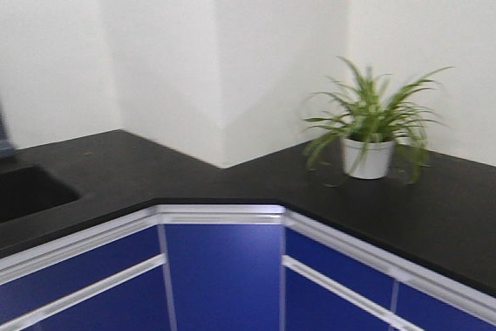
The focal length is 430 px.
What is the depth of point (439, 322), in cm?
102.0
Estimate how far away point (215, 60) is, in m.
1.359
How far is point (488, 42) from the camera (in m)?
1.388
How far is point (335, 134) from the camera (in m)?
1.344
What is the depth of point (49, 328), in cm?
121.1
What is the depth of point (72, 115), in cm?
179.9
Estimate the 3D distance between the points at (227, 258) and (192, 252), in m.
0.113
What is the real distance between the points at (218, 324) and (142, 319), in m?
0.258
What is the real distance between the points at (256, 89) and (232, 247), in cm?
56.6
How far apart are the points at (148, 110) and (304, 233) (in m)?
0.824
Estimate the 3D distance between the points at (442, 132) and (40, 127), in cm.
155.6
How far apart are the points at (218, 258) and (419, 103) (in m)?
0.943
